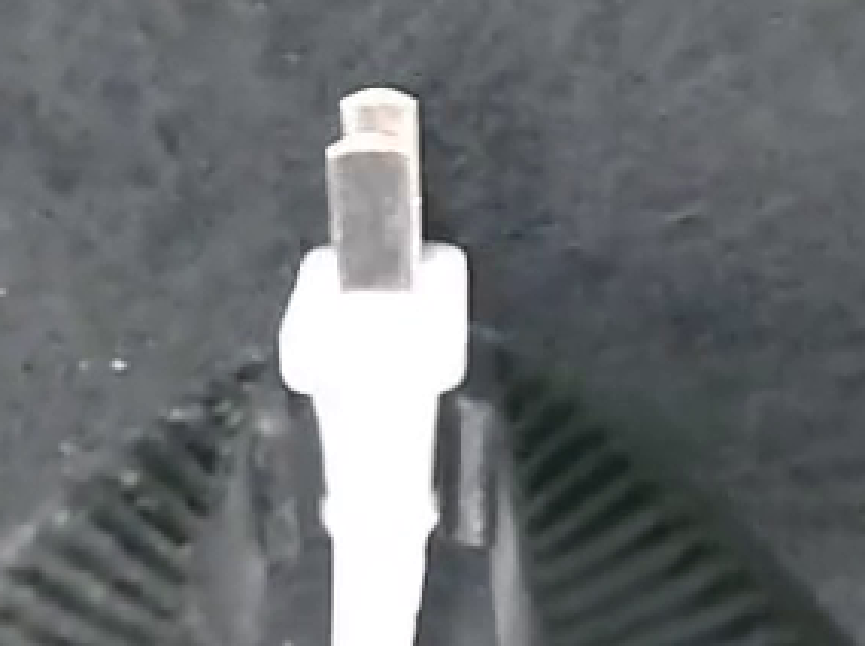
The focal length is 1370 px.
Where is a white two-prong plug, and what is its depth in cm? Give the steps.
Location: (374, 319)
Edges: (282, 371), (437, 401)
Size in the image = sqrt((437 - 282)^2 + (401 - 371)^2) = 158 px
Actual size: about 1.3 cm
Distance from the camera = focal length * actual size / size in the image = 1370 * 1.3 / 158 = 11.3 cm
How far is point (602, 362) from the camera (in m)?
0.13
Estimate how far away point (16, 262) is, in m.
0.12
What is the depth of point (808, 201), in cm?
12.0
